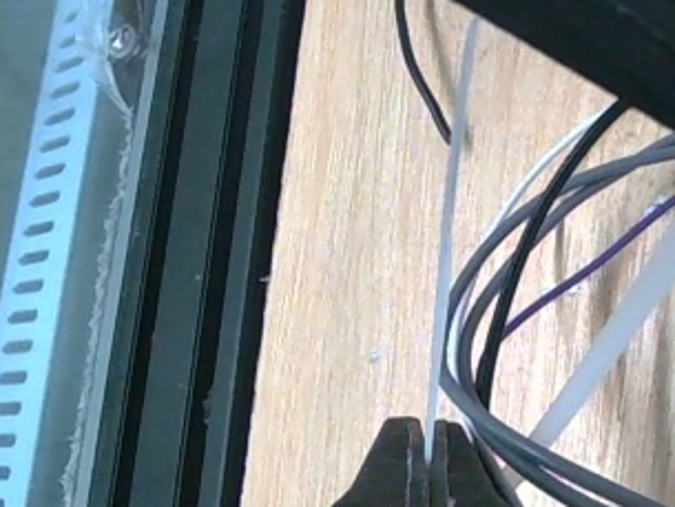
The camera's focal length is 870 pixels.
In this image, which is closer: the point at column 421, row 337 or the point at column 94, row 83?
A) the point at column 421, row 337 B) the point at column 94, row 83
A
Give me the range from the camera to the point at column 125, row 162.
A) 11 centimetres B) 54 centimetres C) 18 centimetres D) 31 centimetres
D
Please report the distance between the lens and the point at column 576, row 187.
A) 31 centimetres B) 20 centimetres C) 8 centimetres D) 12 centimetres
B
